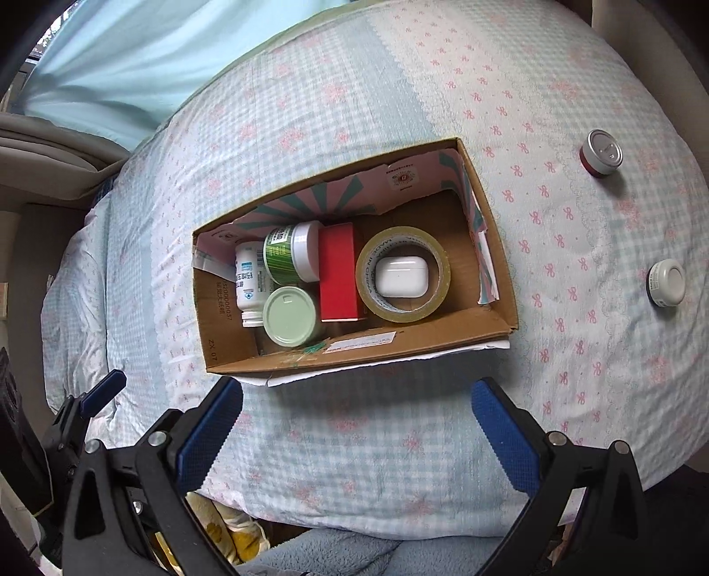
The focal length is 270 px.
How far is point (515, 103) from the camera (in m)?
0.237
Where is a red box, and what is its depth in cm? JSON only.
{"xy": [338, 247], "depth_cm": 28.1}
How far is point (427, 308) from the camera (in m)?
0.249
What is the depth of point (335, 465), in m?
0.312
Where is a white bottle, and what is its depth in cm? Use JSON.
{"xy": [255, 285], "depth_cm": 31.0}
